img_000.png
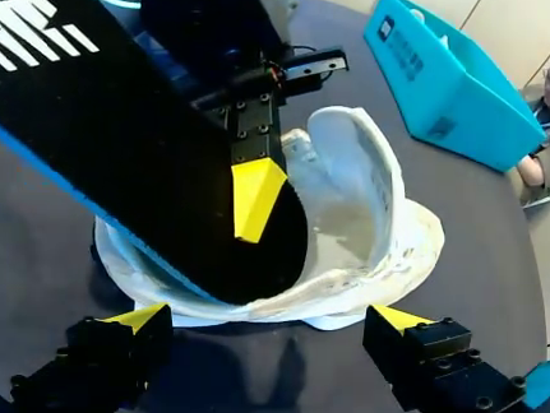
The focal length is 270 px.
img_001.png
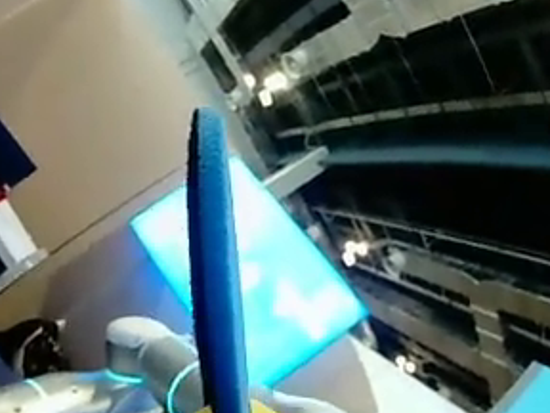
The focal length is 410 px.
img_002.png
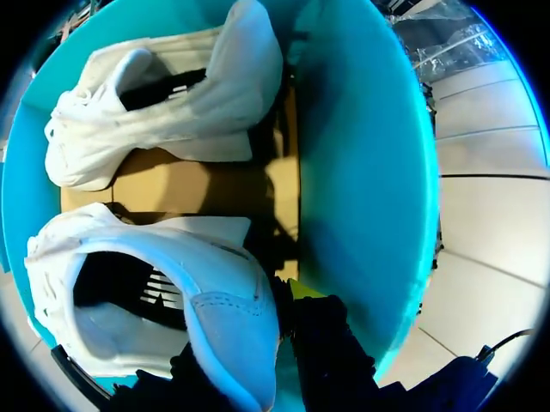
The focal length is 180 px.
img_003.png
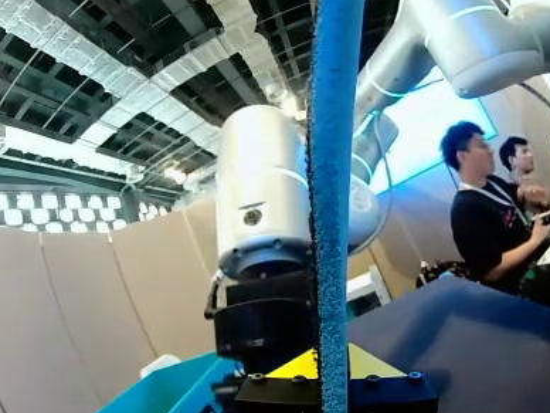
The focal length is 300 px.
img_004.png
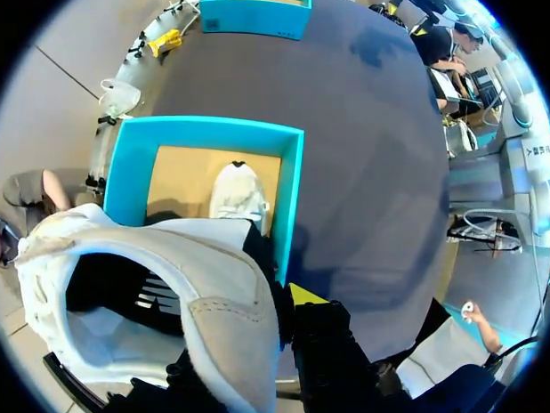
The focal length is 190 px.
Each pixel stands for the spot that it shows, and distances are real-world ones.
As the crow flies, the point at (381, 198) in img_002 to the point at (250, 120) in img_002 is 9.2 cm.
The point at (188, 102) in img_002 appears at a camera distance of 6.9 cm.
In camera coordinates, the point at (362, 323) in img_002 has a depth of 7.0 cm.
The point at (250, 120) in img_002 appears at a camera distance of 11.0 cm.
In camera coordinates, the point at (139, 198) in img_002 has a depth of 15.3 cm.
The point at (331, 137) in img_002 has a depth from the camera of 10.2 cm.
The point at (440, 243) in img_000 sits 21.7 cm from the camera.
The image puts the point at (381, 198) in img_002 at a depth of 6.3 cm.
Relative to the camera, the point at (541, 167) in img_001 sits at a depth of 467.4 cm.
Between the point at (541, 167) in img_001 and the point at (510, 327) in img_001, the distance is 305.4 cm.
